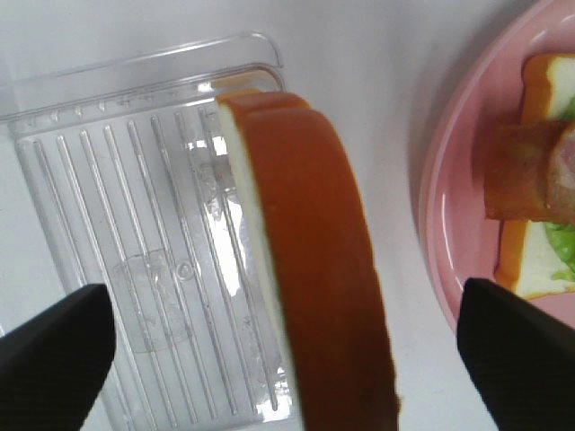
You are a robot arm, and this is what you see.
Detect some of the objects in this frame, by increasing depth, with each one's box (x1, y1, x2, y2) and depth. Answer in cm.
- sandwich: [484, 53, 575, 299]; 18.7 cm
- clear plastic tray: [0, 33, 300, 430]; 21.0 cm
- pink plate: [420, 0, 575, 328]; 21.4 cm

